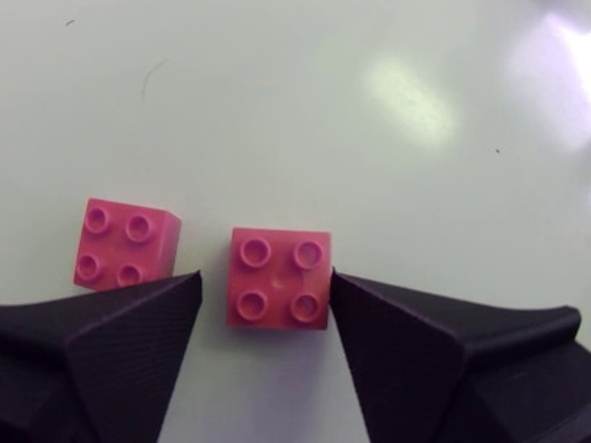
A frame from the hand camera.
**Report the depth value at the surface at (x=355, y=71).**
about 0.136 metres

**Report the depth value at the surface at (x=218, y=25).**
about 0.134 metres

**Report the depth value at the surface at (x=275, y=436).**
about 0.109 metres

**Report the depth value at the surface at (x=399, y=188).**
about 0.129 metres

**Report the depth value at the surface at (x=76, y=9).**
about 0.131 metres

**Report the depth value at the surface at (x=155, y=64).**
about 0.128 metres

